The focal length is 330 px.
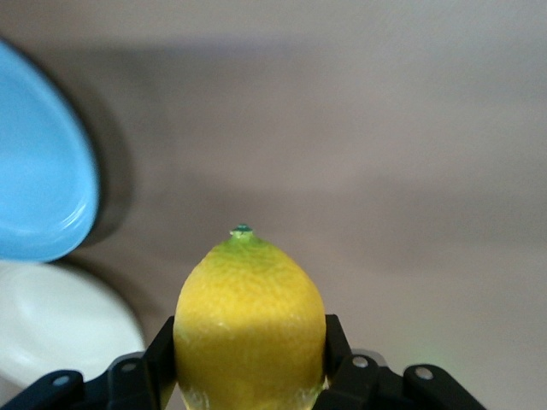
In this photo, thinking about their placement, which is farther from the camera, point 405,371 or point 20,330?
point 20,330

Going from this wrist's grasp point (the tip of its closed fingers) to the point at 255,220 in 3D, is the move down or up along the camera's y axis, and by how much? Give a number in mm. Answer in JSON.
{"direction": "up", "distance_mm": 48}

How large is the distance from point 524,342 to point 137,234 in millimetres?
361

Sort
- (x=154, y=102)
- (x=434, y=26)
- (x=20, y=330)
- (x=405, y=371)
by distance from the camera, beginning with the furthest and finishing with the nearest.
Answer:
(x=20, y=330) > (x=154, y=102) > (x=434, y=26) > (x=405, y=371)

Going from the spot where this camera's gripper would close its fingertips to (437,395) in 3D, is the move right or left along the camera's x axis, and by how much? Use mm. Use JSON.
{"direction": "right", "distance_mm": 57}

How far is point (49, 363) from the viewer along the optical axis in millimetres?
368

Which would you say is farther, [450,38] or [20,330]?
[20,330]

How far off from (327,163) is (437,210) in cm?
8.9

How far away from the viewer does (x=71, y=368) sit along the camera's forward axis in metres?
0.367

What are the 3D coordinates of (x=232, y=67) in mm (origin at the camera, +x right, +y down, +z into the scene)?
(-28, -88, 209)

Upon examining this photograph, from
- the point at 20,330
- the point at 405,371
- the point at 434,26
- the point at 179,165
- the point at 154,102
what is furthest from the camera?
the point at 20,330

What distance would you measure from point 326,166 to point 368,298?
0.132 metres

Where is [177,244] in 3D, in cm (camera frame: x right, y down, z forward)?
(-8.5, 3.3, 28.6)

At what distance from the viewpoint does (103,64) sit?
217 mm

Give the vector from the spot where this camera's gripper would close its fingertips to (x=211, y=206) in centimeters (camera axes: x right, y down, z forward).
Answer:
(-4.0, -6.0, 9.9)

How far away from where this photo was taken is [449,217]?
0.803 ft

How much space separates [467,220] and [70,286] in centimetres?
35.3

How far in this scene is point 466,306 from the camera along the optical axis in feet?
0.935

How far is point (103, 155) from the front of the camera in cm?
25.1

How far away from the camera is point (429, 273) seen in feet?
0.893

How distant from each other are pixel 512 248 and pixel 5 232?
0.422 m

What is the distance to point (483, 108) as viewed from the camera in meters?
0.205

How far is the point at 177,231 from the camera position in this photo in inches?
10.99

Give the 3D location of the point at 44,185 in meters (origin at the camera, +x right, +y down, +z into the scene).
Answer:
(-0.184, -0.016, 0.260)

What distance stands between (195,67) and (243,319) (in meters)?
0.166

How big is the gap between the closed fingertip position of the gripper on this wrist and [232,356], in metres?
0.054

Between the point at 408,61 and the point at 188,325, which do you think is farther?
the point at 408,61
